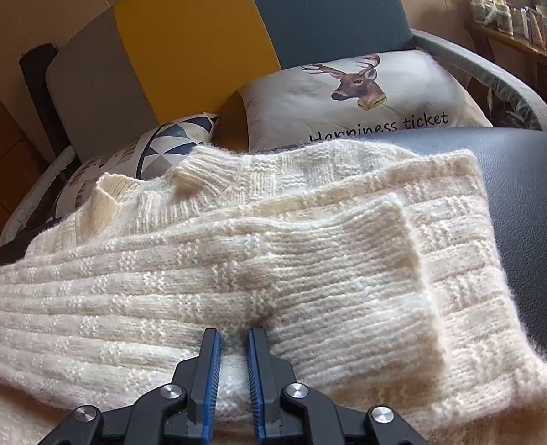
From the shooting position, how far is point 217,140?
706 mm

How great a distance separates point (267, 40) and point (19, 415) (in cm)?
79.7

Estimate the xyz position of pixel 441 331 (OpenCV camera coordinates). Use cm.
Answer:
(6.3, 3.7, 8.4)

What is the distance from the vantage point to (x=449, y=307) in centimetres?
9.6

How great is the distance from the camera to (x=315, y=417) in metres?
0.06

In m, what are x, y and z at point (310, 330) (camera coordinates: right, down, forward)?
(0.015, 0.041, 0.104)

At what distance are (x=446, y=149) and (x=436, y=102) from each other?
13.49 inches

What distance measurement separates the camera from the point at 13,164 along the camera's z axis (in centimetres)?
93.1

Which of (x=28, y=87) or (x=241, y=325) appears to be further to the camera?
(x=28, y=87)

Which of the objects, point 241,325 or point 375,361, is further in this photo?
point 241,325

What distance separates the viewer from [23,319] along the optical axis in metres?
0.15

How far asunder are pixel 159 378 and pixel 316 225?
0.10m

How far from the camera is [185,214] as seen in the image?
18.4 cm

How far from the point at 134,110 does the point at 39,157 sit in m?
0.91

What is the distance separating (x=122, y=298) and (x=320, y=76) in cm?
54.3

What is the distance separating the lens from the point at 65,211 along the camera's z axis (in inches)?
23.24

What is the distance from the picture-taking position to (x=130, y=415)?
0.06 m

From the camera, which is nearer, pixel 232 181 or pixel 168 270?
pixel 168 270

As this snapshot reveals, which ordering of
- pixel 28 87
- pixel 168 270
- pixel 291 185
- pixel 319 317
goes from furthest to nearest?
1. pixel 28 87
2. pixel 291 185
3. pixel 168 270
4. pixel 319 317

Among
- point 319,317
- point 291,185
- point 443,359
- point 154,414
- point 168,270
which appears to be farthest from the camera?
point 291,185

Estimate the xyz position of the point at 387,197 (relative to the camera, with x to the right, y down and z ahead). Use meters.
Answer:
(0.059, -0.014, 0.137)

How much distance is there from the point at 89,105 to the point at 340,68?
749 mm

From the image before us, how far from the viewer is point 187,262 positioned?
14.7 cm
